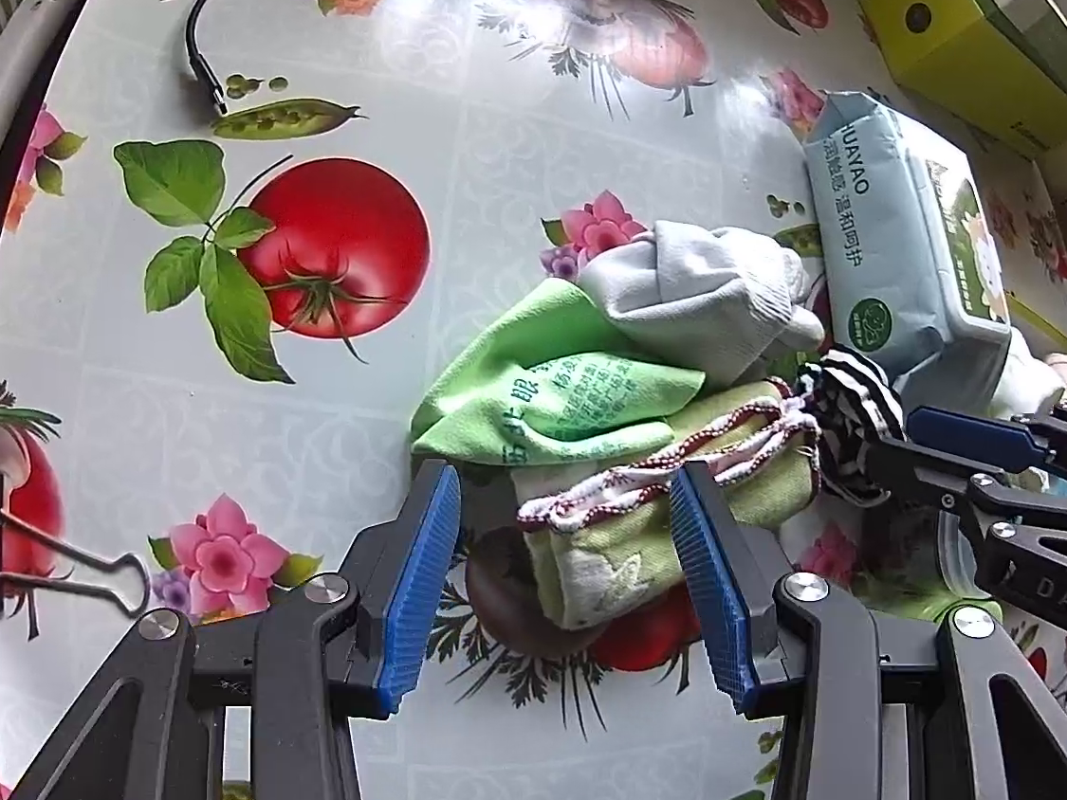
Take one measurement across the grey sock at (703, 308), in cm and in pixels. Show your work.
Actual span: about 6.5 cm
Endpoints: (667, 221), (734, 382)
Apparent span = sqrt((734 - 667)^2 + (382 - 221)^2) = 174 px
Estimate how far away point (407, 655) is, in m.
0.076
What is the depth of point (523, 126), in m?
0.230
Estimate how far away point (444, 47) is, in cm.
22.6
